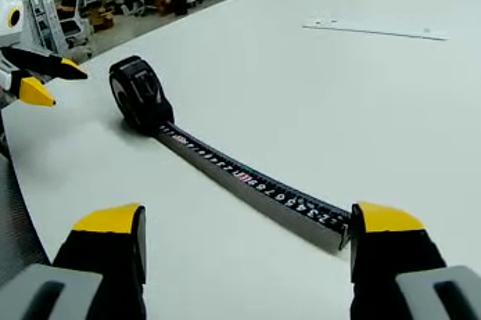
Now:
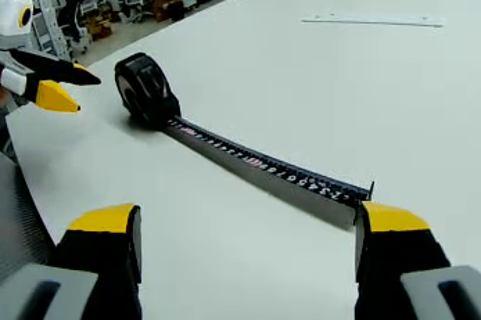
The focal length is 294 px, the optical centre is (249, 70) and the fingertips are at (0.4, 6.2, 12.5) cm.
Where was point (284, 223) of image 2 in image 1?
[273, 243]
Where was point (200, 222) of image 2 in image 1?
[187, 235]
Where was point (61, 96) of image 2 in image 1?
[42, 94]
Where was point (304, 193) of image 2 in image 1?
[292, 214]
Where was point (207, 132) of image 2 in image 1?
[198, 142]
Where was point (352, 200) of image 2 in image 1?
[339, 225]
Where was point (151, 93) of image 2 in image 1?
[144, 98]
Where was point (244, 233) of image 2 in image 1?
[230, 250]
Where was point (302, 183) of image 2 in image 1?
[291, 203]
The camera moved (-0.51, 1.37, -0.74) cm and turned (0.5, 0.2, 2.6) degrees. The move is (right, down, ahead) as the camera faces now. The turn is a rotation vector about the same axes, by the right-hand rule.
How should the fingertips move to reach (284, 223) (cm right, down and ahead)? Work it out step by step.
Match in image 1: (273, 243)
Lens distortion: too large to triangulate
Depth ≈ 18.6 cm
Right of the camera ≈ 2.5 cm
Down from the camera ≈ 10.8 cm
Offset = (right, down, depth) - fingertips = (2.5, 10.8, 18.6) - (0.4, 6.2, 12.5) = (2.1, 4.6, 6.1) cm
Is that point where the fingertips would close? no
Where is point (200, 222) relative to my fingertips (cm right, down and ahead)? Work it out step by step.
Match in image 1: (187, 235)
Lens distortion: too large to triangulate
Depth ≈ 20.0 cm
Right of the camera ≈ -3.8 cm
Down from the camera ≈ 11.6 cm
Offset = (right, down, depth) - fingertips = (-3.8, 11.6, 20.0) - (0.4, 6.2, 12.5) = (-4.2, 5.4, 7.5) cm
Is that point where the fingertips would close? no
